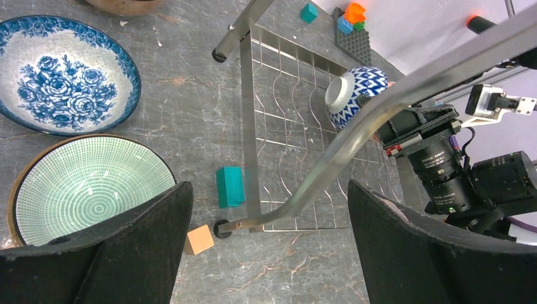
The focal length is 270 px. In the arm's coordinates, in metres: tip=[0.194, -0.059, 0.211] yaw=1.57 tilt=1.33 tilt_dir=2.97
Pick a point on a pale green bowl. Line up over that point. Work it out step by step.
Pale green bowl: pixel (97, 174)
Spot straight below the gripper: (163, 227)
Gap right in the picture ≈ -0.075 m
Gap up in the picture ≈ 0.039 m
Picture right, in the arm's axes = (cos(yaw), sin(yaw)) = (cos(1.57), sin(1.57)) = (0.001, 1.000)
Picture up, in the arm's axes = (-sin(yaw), cos(yaw)) = (-1.000, 0.001)
Move = gap right × picture right + gap up × picture up = -0.075 × (0.001, 1.000) + 0.039 × (-1.000, 0.001) = (-0.039, -0.075) m
Target = tip + move = (0.194, -0.059) + (-0.039, -0.075) = (0.155, -0.134) m
Distance to move = √((-0.039)² + (-0.075)²) = 0.085 m
Lined up already (within 0.02 m)? 0.085 ≥ 0.02, so no
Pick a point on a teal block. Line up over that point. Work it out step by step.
Teal block: pixel (230, 185)
Spot straight below the gripper: (163, 227)
Gap right in the picture ≈ 0.067 m
Gap up in the picture ≈ 0.054 m
Picture right, in the arm's axes = (cos(yaw), sin(yaw)) = (cos(1.57), sin(1.57)) = (0.001, 1.000)
Picture up, in the arm's axes = (-sin(yaw), cos(yaw)) = (-1.000, 0.001)
Move = gap right × picture right + gap up × picture up = 0.067 × (0.001, 1.000) + 0.054 × (-1.000, 0.001) = (-0.054, 0.067) m
Target = tip + move = (0.194, -0.059) + (-0.054, 0.067) = (0.140, 0.008) m
Distance to move = √((-0.054)² + 0.067²) = 0.086 m
Lined up already (within 0.02 m)? 0.086 ≥ 0.02, so no
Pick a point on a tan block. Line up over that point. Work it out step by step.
Tan block: pixel (200, 242)
Spot straight below the gripper: (163, 227)
Gap right in the picture ≈ 0.035 m
Gap up in the picture ≈ -0.015 m
Picture right, in the arm's axes = (cos(yaw), sin(yaw)) = (cos(1.57), sin(1.57)) = (0.001, 1.000)
Picture up, in the arm's axes = (-sin(yaw), cos(yaw)) = (-1.000, 0.001)
Move = gap right × picture right + gap up × picture up = 0.035 × (0.001, 1.000) + (-0.015) × (-1.000, 0.001) = (0.015, 0.035) m
Target = tip + move = (0.194, -0.059) + (0.015, 0.035) = (0.209, -0.024) m
Distance to move = √(0.015² + 0.035²) = 0.038 m
Lined up already (within 0.02 m)? 0.038 ≥ 0.02, so no
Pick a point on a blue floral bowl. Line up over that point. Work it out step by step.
Blue floral bowl: pixel (71, 83)
Spot straight below the gripper: (163, 227)
Gap right in the picture ≈ -0.117 m
Gap up in the picture ≈ 0.136 m
Picture right, in the arm's axes = (cos(yaw), sin(yaw)) = (cos(1.57), sin(1.57)) = (0.001, 1.000)
Picture up, in the arm's axes = (-sin(yaw), cos(yaw)) = (-1.000, 0.001)
Move = gap right × picture right + gap up × picture up = -0.117 × (0.001, 1.000) + 0.136 × (-1.000, 0.001) = (-0.136, -0.117) m
Target = tip + move = (0.194, -0.059) + (-0.136, -0.117) = (0.058, -0.176) m
Distance to move = √((-0.136)² + (-0.117)²) = 0.179 m
Lined up already (within 0.02 m)? 0.179 ≥ 0.02, so no
